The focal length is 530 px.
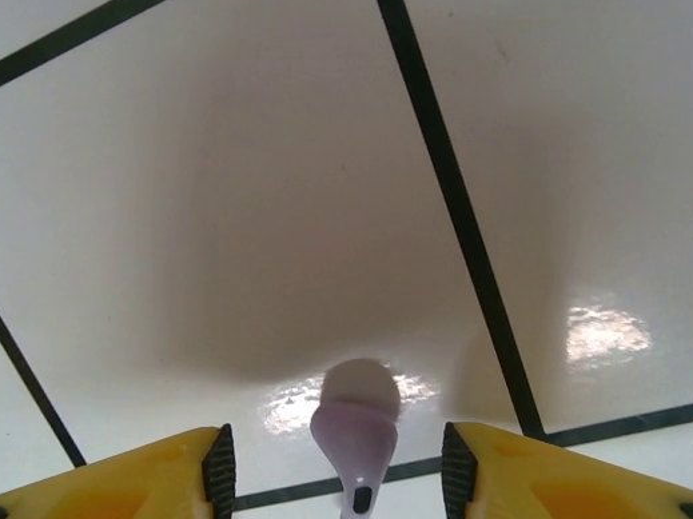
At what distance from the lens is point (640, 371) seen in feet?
0.310

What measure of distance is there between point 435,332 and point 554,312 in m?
0.021

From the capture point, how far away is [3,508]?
0.204 ft

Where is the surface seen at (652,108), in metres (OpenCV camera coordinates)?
(0.046, -0.023, 0.081)

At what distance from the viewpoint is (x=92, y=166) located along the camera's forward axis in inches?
3.78

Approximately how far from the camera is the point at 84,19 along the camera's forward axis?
0.087m

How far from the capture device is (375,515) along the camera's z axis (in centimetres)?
11.3

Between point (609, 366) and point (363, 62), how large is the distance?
68 mm

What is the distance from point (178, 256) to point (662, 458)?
9.8 cm

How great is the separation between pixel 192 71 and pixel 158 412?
0.071 meters

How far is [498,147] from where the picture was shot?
0.281 feet

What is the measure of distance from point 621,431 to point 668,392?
11 millimetres

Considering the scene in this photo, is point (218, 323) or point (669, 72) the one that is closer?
point (669, 72)

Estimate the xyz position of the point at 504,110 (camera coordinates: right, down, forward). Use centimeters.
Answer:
(2.5, -2.4, 8.4)

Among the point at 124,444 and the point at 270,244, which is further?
the point at 124,444

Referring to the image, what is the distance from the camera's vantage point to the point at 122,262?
0.333 ft

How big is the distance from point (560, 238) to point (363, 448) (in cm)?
5.3

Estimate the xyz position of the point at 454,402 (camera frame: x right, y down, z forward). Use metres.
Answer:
(0.021, 0.027, 0.101)

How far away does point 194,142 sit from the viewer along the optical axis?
0.092 metres

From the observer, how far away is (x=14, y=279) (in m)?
0.106

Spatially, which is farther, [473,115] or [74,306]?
[74,306]
